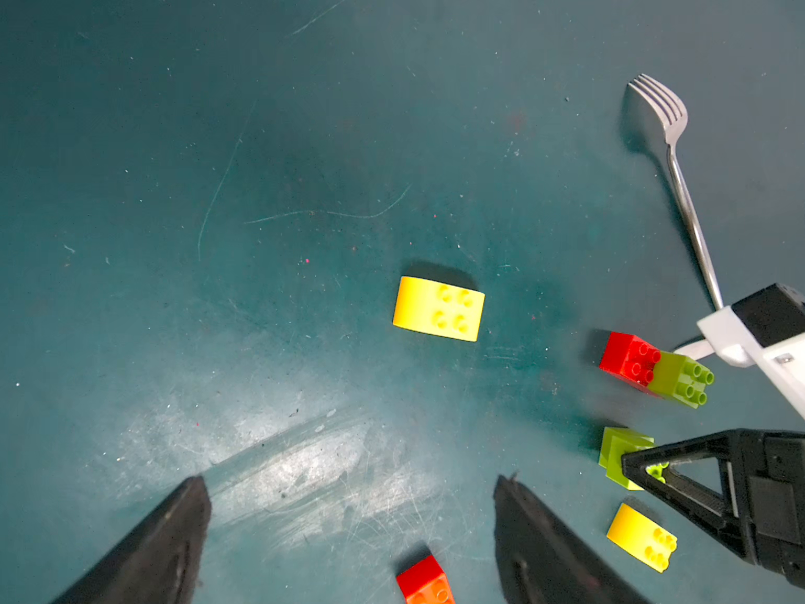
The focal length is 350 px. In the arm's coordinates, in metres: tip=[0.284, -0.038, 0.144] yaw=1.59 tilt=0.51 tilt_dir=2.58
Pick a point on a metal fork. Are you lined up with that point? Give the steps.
Metal fork: at (665, 101)
Going straight down, the gripper lands at: (292, 376)
Gap right in the picture: about 0.294 m
Gap up in the picture: about 0.187 m
Picture right, in the arm's axes = (cos(yaw), sin(yaw)) = (cos(1.59), sin(1.59)) = (-0.019, 1.000)
Picture up, in the arm's axes = (-sin(yaw), cos(yaw)) = (-1.000, -0.019)
Move = gap right * picture right + gap up * picture up = 0.294 * (-0.019, 1.000) + 0.187 * (-1.000, -0.019) = (-0.193, 0.290) m
Goal = tip + move = (0.284, -0.038) + (-0.193, 0.290) = (0.091, 0.252) m
Distance to move = sqrt((-0.193)^2 + 0.290^2) = 0.348 m
Lined up (within 0.02 m)? 0.348 >= 0.02, so no
